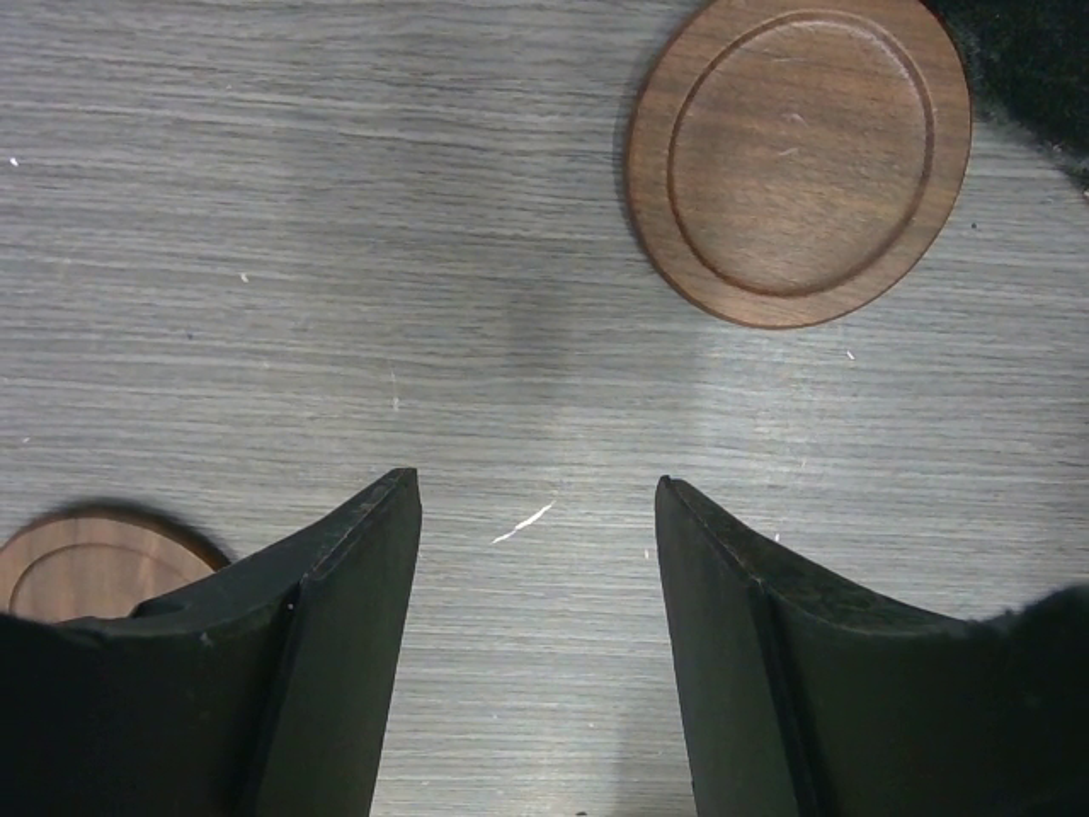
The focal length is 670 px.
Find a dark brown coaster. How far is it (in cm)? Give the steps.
Position in the image: (800, 143)
Edge pixels: (627, 164), (965, 164)
Span in the image = 965 − 627 = 338 px
Real span ≈ 8.8 cm
Distance from the camera = focal length × real span / span in the image = 670 × 8.8 / 338 = 17.4 cm
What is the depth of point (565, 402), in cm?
20.2
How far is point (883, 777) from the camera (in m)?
0.057
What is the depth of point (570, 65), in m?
0.171
